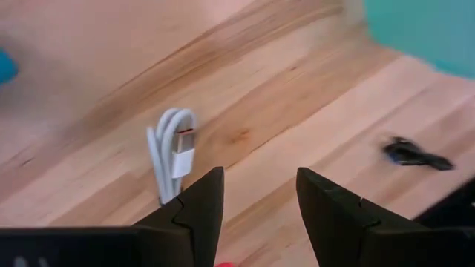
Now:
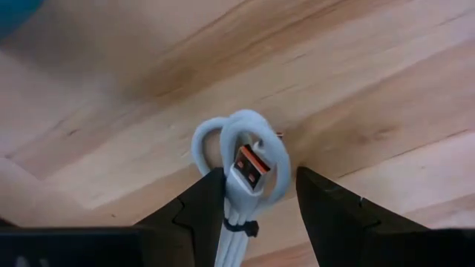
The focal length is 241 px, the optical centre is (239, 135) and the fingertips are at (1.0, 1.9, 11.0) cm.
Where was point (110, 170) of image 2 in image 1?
[58, 189]
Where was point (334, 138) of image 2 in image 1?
[216, 141]
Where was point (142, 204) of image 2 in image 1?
[87, 214]
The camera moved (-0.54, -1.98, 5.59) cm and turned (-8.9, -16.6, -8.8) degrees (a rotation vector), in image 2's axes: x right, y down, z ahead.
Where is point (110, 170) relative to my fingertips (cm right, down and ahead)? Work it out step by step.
Match in image 1: (58, 189)
Lens distortion: small
Corrected for the turn = (58, 189) rotated by (8.9, 16.6, 8.8) degrees = (149, 127)
Shift in y = 127 − 170 = -43 px
Pixels from centre = 127 − 135 = -8 px
Depth = (focal length × move down − pixels from centre × move ahead) ÷ shift = (241 × (-1.98) − (-8) × 5.59) ÷ (-43) = (-477.18 − (-44.72)) ÷ (-43) = -432.46 ÷ (-43) = 10.1 cm
Right of the camera = (x − centre x) × depth ÷ focal length = (110 − 239) × 10.1 ÷ 241 = -5.4 cm
Down from the camera = (y − centre y) × depth ÷ focal length = (170 − 135) × 10.1 ÷ 241 = 1.5 cm
Offset = (right, down, depth) − fingertips = (-5.4, 1.5, 10.1) − (1.0, 1.9, 11.0) = (-6.4, -0.4, -0.9) cm
Between the fingers? no
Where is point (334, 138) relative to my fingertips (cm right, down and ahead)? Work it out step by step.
Match in image 1: (216, 141)
Lens distortion: small
Corrected for the turn = (216, 141) rotated by (8.9, 16.6, 8.8) degrees = (289, 105)
Shift in x = 289 − 334 = -45 px
Pixels from centre = 289 − 239 = 50 px
Depth = (focal length × move right − pixels from centre × move ahead) ÷ shift = (241 × (-0.54) − 50 × 5.59) ÷ (-45) = (-130.14 − 279.5) ÷ (-45) = -409.64 ÷ (-45) = 9.1 cm
Right of the camera = (x − centre x) × depth ÷ focal length = (334 − 239) × 9.1 ÷ 241 = 3.6 cm
Down from the camera = (y − centre y) × depth ÷ focal length = (138 − 135) × 9.1 ÷ 241 = 0.1 cm
Offset = (right, down, depth) − fingertips = (3.6, 0.1, 9.1) − (1.0, 1.9, 11.0) = (2.6, -1.8, -1.9) cm
Between the fingers? no
